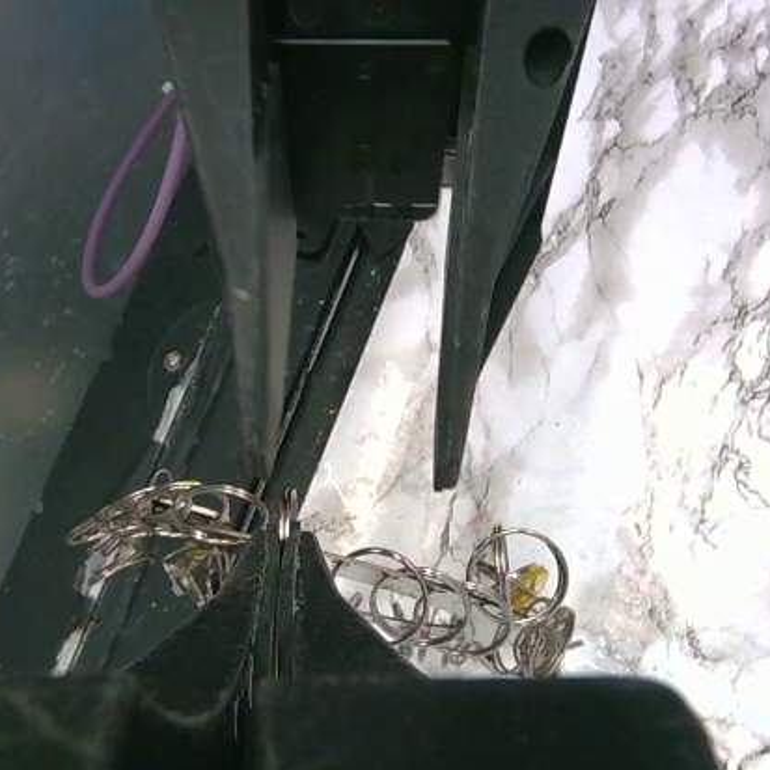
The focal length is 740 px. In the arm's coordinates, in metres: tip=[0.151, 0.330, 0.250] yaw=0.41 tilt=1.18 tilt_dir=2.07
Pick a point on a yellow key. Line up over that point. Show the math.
Yellow key: pixel (530, 590)
Where the gripper would land: (403, 624)
Gap right in the image ≈ 0.063 m
Gap up in the image ≈ 0.014 m
Image right, in the arm's axes = (cos(yaw), sin(yaw)) = (cos(0.41), sin(0.41)) = (0.917, 0.399)
Image up, in the arm's axes = (-sin(yaw), cos(yaw)) = (-0.399, 0.917)
Move = gap right · image right + gap up · image up = 0.063 · (0.917, 0.399) + 0.014 · (-0.399, 0.917) = (0.052, 0.038) m
Target = tip + move = (0.151, 0.330) + (0.052, 0.038) = (0.203, 0.368) m
Length of the move = √(0.052² + 0.038²) = 0.064 m
Already lined up (within 0.02 m)? 0.064 ≥ 0.02, so no
